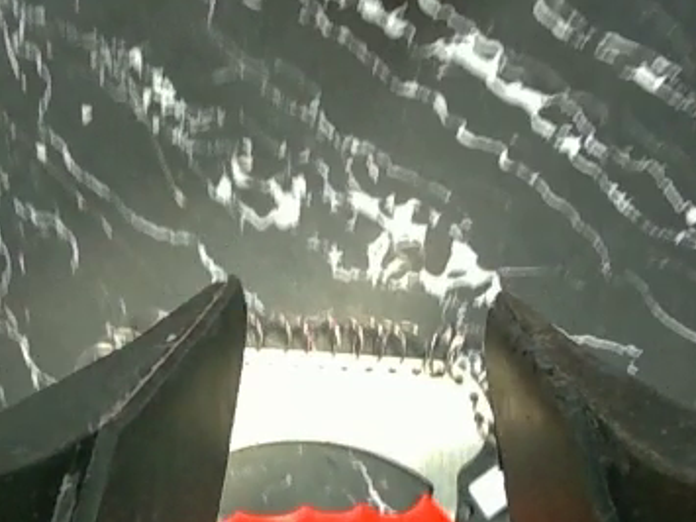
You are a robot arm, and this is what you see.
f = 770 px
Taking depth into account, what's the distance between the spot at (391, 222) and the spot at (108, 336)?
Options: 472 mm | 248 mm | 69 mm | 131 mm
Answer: 131 mm
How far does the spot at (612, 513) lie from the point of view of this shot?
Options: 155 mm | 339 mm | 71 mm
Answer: 71 mm
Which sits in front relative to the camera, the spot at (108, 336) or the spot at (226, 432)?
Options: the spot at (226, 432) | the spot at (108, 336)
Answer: the spot at (226, 432)
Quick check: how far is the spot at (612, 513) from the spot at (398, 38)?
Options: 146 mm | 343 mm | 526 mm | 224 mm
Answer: 343 mm
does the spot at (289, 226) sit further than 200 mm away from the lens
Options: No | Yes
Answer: Yes
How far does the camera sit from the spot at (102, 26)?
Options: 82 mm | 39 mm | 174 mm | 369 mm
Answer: 369 mm
